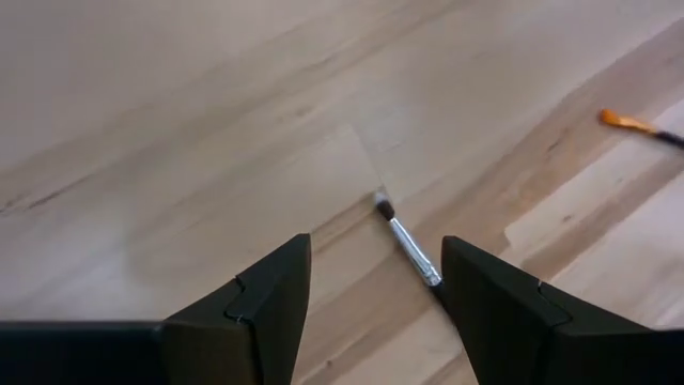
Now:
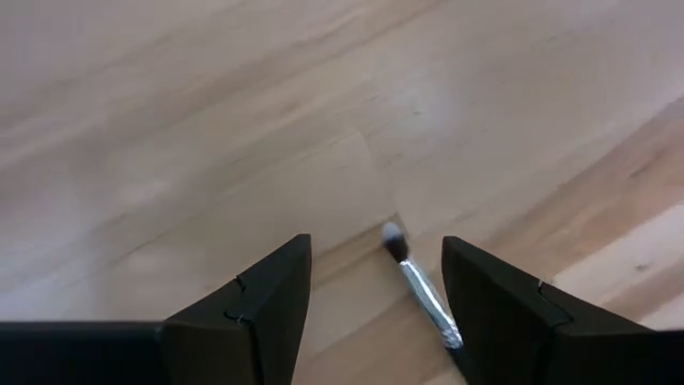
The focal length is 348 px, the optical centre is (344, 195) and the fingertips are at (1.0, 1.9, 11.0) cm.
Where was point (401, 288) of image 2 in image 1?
[391, 242]
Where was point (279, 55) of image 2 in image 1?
[292, 76]
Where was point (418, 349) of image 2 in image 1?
[407, 293]
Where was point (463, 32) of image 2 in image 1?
[421, 53]
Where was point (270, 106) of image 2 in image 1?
[285, 113]
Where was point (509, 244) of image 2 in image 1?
[467, 205]
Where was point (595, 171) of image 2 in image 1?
[522, 147]
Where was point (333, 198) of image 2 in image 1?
[337, 176]
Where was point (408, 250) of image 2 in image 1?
[394, 213]
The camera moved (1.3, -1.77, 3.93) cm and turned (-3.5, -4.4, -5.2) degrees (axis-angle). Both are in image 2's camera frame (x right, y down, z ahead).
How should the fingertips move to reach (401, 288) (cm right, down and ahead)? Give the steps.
Same point in image 1: (391, 242)
Lens distortion: small
With the camera's turn undone = (391, 242) rotated by (3.5, 4.4, 5.2) degrees = (415, 226)
Parallax in y = 226 - 288 = -62 px
Pixels from centre = 226 - 195 = 31 px
Depth = (focal length * move down - pixels from centre * move ahead) / parallax = (348 * (-1.77) - 31 * 3.93) / (-62) = (-615.96 - 121.83) / (-62) = -737.79 / (-62) = 11.9 cm
Right of the camera = (x - centre x) * depth / focal length = (401 - 344) * 11.9 / 348 = 1.9 cm
Down from the camera = (y - centre y) * depth / focal length = (288 - 195) * 11.9 / 348 = 3.2 cm
Offset = (right, down, depth) - fingertips = (1.9, 3.2, 11.9) - (1.0, 1.9, 11.0) = (0.9, 1.3, 0.9) cm
Between the fingers? maybe
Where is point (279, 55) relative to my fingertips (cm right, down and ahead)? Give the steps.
Same point in image 1: (292, 76)
Lens distortion: small
With the camera's turn undone = (292, 76) rotated by (3.5, 4.4, 5.2) degrees = (330, 50)
Parallax in x = 330 - 279 = 51 px
Pixels from centre = 330 - 344 = -14 px
Depth = (focal length * move right - pixels from centre * move ahead) / parallax = (348 * 1.3 - (-14) * 3.93) / 51 = (452.4 - (-55.02)) / 51 = 507.42 / 51 = 9.9 cm
Right of the camera = (x - centre x) * depth / focal length = (279 - 344) * 9.9 / 348 = -1.8 cm
Down from the camera = (y - centre y) * depth / focal length = (55 - 195) * 9.9 / 348 = -4.0 cm
Offset = (right, down, depth) - fingertips = (-1.8, -4.0, 9.9) - (1.0, 1.9, 11.0) = (-2.8, -5.9, -1.1) cm
Between the fingers? no
